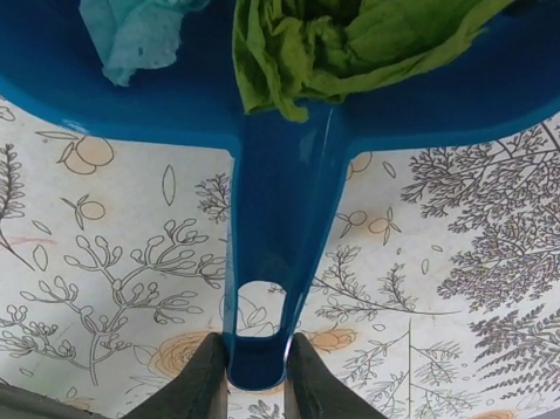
if the fingers only open to 0.86 cm, is the dustpan handle too wide for them?
Yep
Toward which side of the frame must the blue dustpan be moved to get to the dustpan handle? Say left or right.
left
In the image, is the dustpan handle down or up with respect to the blue dustpan?
down
